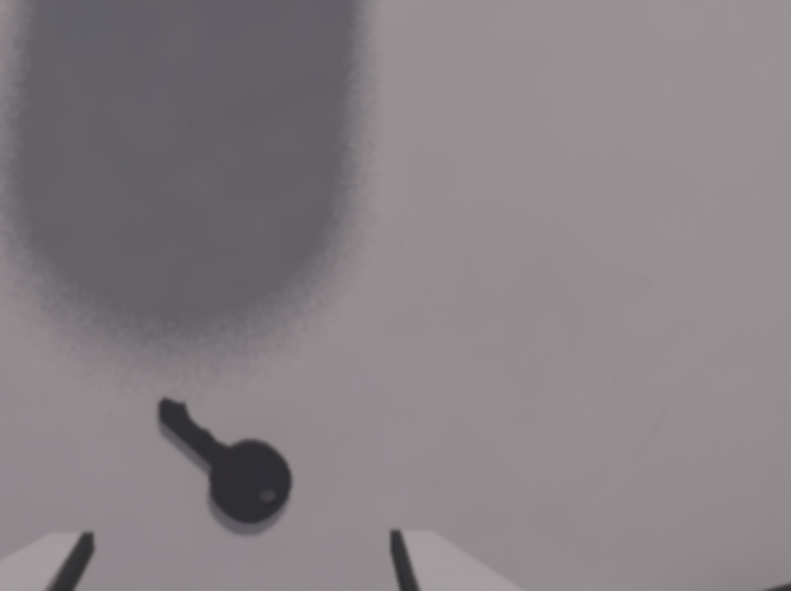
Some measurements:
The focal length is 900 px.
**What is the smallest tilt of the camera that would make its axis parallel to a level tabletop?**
75 deg.

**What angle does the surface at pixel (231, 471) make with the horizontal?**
1 deg.

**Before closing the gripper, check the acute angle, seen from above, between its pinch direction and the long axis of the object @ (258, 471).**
44 deg.

